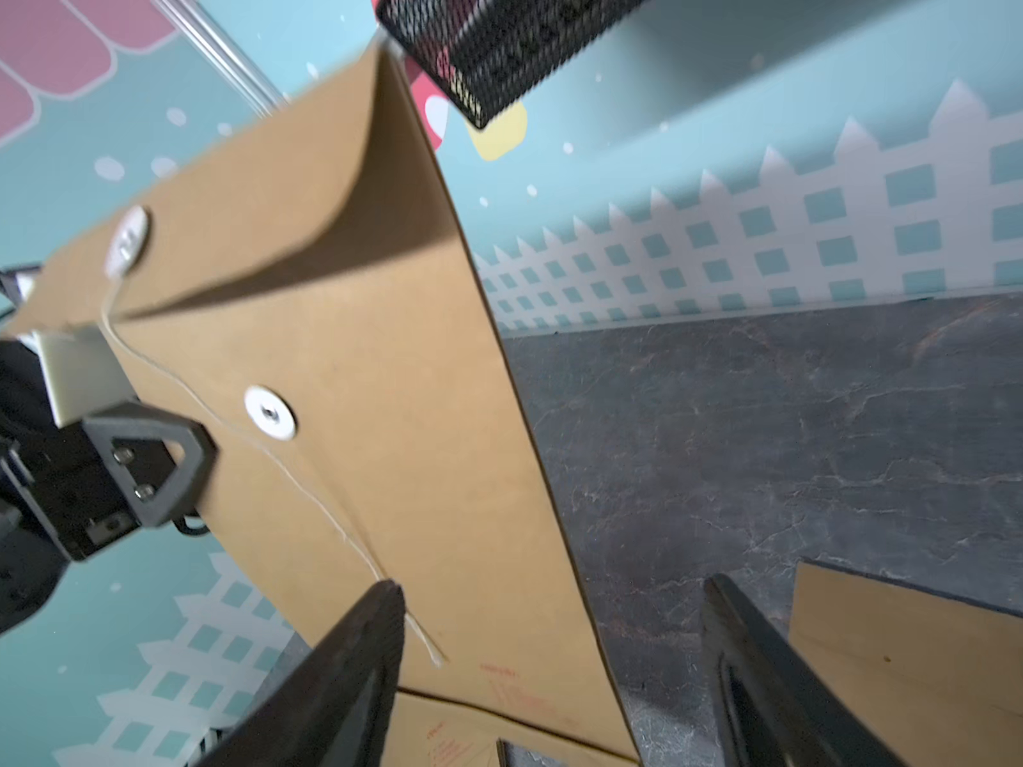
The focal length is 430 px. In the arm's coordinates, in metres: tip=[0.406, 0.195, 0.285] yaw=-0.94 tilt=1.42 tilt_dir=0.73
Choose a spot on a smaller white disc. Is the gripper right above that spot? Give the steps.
Smaller white disc: at (271, 413)
Going straight down, the gripper lands: below the picture
Offset right in the picture: about -0.115 m
Offset up in the picture: about 0.092 m
Picture right, in the arm's axes = (cos(yaw), sin(yaw)) = (cos(-0.94), sin(-0.94)) = (0.590, -0.808)
Picture up, in the arm's axes = (-sin(yaw), cos(yaw)) = (0.808, 0.590)
Move = offset right * picture right + offset up * picture up = -0.115 * (0.590, -0.808) + 0.092 * (0.808, 0.590) = (0.006, 0.147) m
Target = tip + move = (0.406, 0.195) + (0.006, 0.147) = (0.412, 0.342) m
Distance to move = sqrt(0.006^2 + 0.147^2) = 0.147 m
Lined up (within 0.02 m)? 0.147 >= 0.02, so no
